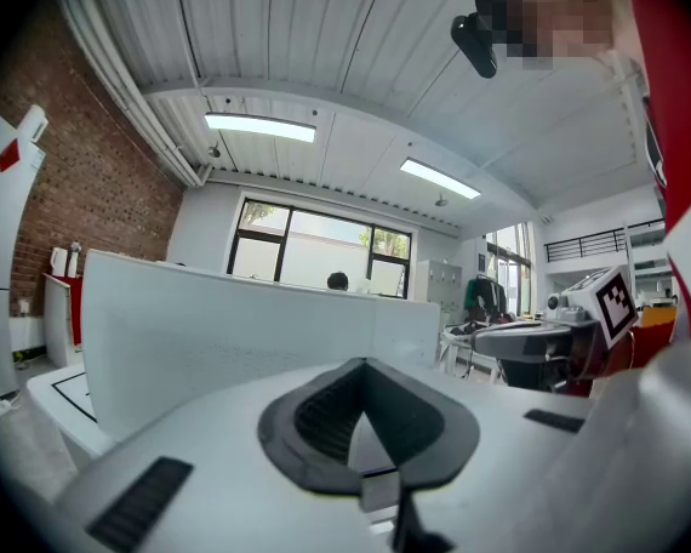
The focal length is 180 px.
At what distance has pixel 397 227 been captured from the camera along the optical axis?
11.539 ft

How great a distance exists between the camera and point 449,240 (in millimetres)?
3685

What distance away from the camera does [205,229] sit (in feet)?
8.33

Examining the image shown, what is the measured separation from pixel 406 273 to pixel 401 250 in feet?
1.60

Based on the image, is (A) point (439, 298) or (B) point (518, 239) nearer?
(A) point (439, 298)

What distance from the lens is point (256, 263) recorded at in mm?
2939

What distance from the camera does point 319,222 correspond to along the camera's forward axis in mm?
3276

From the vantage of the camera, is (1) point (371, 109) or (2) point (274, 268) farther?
(2) point (274, 268)

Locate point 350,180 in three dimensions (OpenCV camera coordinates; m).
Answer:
(0.068, -1.508, 2.654)

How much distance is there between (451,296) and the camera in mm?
3097

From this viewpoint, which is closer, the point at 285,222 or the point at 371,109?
the point at 371,109

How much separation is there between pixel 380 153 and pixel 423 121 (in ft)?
2.26

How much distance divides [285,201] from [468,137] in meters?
2.88

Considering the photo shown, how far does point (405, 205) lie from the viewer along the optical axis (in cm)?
317.8

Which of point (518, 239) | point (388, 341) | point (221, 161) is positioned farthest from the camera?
point (518, 239)

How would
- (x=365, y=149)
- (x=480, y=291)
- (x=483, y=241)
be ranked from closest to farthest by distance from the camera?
(x=365, y=149) < (x=480, y=291) < (x=483, y=241)

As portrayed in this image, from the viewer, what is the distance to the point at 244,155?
2207 millimetres

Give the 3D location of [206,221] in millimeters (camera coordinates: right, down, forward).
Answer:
(-2258, -869, 2547)

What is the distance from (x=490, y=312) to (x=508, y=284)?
2.40 metres

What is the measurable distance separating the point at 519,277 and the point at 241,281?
294.27 inches

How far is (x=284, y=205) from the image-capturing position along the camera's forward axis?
3.12 metres

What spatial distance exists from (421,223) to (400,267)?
3.248 ft

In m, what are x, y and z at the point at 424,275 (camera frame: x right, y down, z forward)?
(1.398, -0.006, 3.048)
